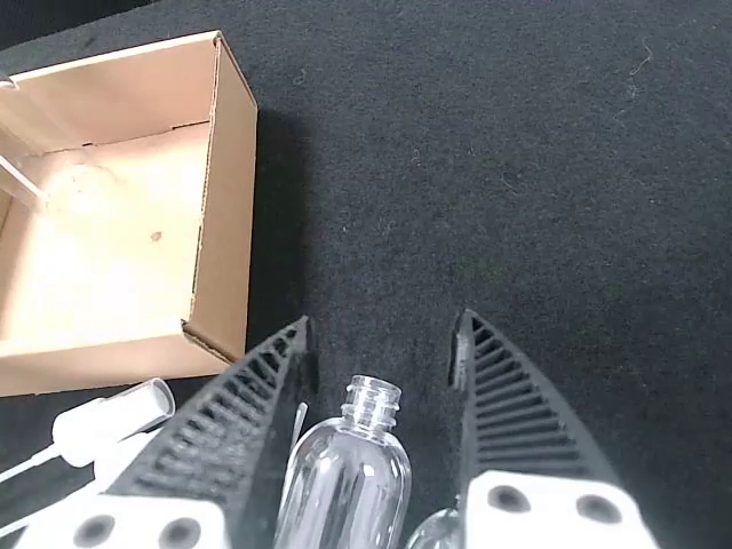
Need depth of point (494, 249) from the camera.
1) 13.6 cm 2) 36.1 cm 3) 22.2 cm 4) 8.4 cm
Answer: 3
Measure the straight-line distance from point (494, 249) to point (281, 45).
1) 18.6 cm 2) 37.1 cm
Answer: 1
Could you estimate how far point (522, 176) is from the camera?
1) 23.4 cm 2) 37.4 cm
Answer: 1
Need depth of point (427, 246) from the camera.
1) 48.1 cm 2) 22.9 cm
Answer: 2
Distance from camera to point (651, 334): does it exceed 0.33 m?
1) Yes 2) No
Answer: 2
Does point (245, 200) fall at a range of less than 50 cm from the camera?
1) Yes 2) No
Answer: 1
